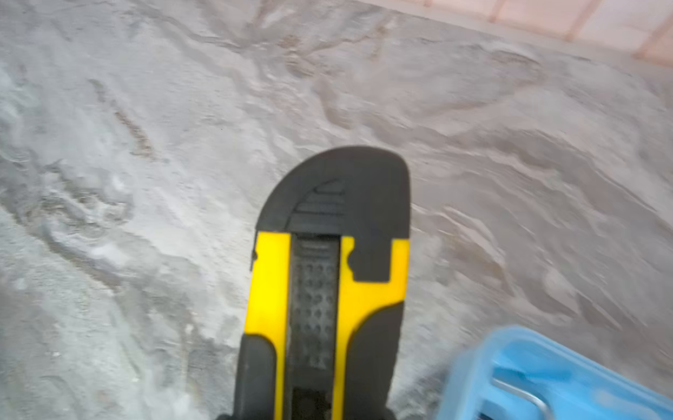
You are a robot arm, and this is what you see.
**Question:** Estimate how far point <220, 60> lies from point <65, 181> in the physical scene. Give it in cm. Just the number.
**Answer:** 19.0

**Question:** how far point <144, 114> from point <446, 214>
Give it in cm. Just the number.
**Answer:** 30.2

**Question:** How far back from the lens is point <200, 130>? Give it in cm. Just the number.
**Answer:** 34.4

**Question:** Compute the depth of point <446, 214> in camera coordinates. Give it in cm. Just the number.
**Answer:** 32.2

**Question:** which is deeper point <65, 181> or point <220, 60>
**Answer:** point <220, 60>

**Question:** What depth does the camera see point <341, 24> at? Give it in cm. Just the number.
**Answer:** 39.4

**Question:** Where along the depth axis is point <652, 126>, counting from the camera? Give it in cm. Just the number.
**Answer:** 36.0

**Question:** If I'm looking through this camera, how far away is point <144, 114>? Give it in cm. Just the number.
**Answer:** 34.8

